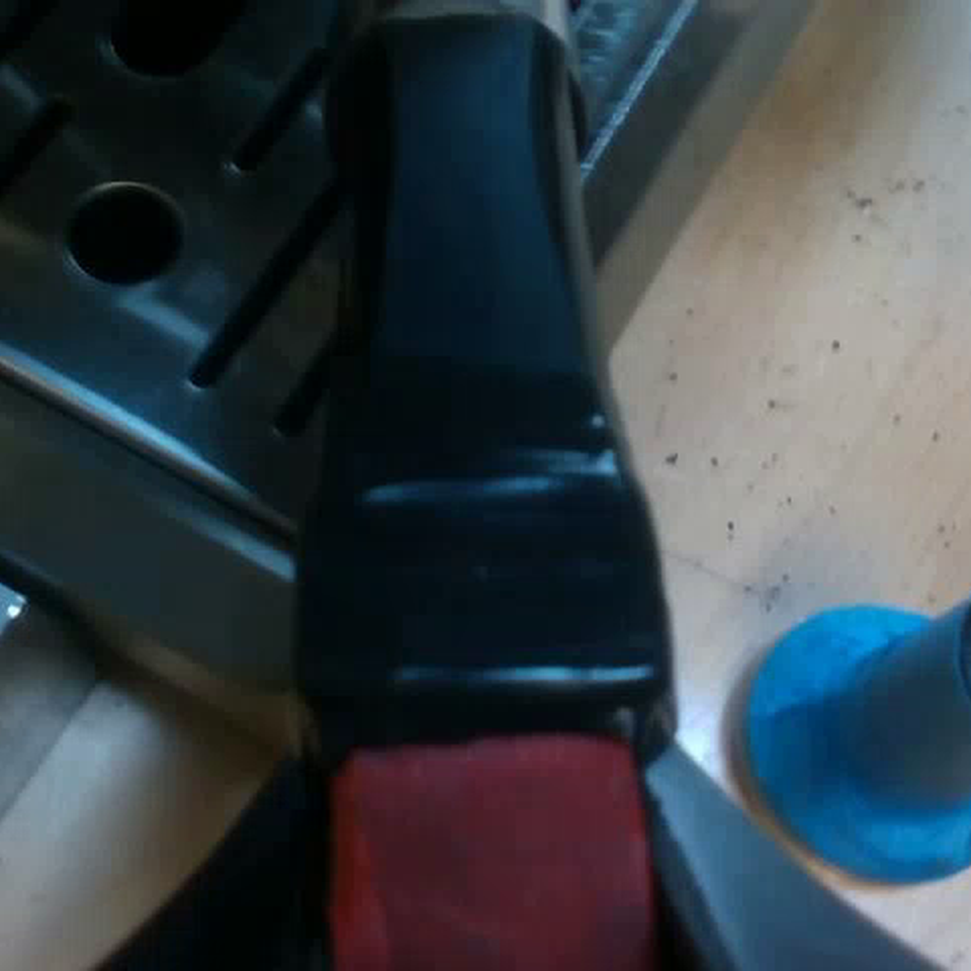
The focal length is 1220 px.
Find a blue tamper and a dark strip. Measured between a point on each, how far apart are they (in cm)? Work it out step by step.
Blue tamper: at (897, 727), depth ~ 19.0 cm
Dark strip: at (47, 122), depth ~ 20.5 cm
Gap across the image ~ 16.7 cm
Depth gap = 20.5 - 19.0 = 1.5 cm
Straight-line distance = sqrt(gap across the image**2 + depth gap**2) = sqrt(16.7**2 + 1.5**2) = 16.8 cm
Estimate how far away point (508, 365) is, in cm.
9.7
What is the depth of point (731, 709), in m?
0.234
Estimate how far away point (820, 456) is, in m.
0.252
